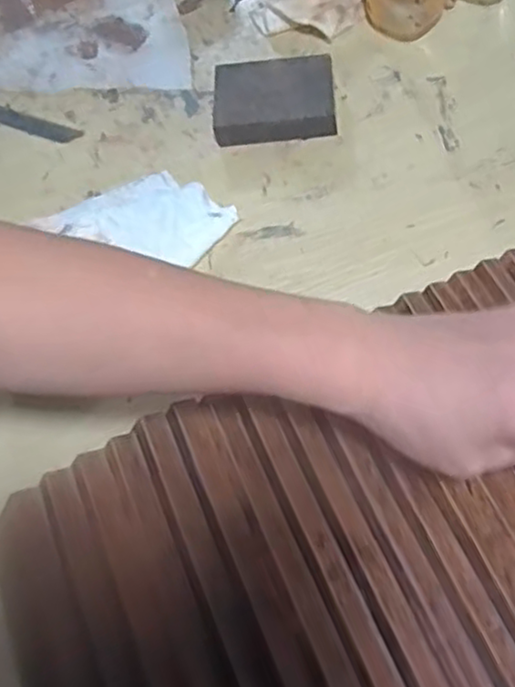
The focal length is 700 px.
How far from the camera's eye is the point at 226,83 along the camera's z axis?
580mm

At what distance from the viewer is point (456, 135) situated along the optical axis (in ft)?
1.781

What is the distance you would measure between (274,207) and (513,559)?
309mm

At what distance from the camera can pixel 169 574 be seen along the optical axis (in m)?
0.403

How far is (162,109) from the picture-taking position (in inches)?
24.09

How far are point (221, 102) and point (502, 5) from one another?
277 millimetres

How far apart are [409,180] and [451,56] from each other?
14.3 centimetres

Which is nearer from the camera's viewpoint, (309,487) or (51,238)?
(51,238)

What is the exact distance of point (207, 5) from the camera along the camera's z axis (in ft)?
2.146

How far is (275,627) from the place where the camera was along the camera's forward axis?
0.381m

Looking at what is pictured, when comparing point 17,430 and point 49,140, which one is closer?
point 17,430

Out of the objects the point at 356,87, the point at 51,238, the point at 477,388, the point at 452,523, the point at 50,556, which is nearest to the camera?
the point at 477,388

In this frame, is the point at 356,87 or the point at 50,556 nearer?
the point at 50,556

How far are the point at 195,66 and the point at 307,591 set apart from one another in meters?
0.452

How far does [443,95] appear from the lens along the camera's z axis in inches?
21.98

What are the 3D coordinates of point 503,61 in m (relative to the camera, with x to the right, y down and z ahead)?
(0.213, -0.245, 0.564)

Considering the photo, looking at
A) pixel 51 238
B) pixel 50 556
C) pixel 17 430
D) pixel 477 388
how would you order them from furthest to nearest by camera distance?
pixel 17 430 > pixel 50 556 > pixel 51 238 > pixel 477 388

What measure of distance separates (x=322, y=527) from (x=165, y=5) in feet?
1.696

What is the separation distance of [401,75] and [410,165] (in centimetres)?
9.9

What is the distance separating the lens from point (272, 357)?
0.321m

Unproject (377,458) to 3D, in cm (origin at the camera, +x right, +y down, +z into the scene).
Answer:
(6.9, 6.4, 39.8)

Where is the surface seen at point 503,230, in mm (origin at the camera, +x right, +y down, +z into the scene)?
(184, -85, 500)

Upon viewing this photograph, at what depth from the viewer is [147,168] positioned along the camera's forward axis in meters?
0.584
